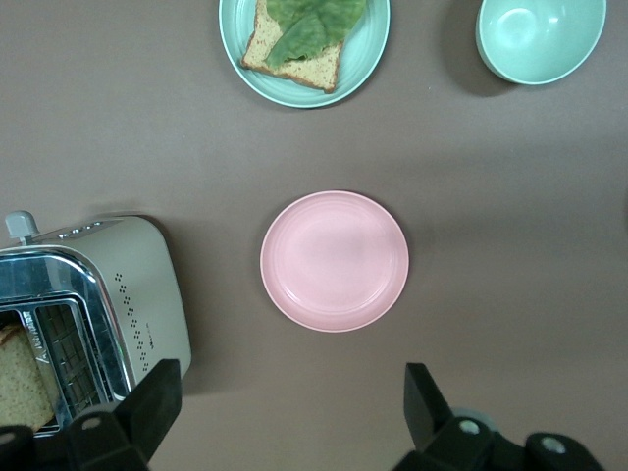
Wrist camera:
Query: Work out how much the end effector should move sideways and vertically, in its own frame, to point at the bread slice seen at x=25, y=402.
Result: left 28.2 centimeters and down 11.9 centimeters
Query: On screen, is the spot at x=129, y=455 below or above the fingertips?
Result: below
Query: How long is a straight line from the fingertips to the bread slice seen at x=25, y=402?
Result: 36.7 centimeters
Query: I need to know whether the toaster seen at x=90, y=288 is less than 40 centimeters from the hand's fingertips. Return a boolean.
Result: true
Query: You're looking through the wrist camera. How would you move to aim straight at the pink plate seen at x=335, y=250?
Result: right 3.4 centimeters and up 1.5 centimeters
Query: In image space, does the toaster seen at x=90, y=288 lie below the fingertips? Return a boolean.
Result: false
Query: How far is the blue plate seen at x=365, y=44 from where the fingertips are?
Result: 42.1 centimeters
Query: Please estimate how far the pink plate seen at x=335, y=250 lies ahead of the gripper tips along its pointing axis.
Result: 36.2 centimeters
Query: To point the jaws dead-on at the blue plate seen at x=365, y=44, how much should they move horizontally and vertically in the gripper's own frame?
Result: right 6.8 centimeters and up 27.0 centimeters
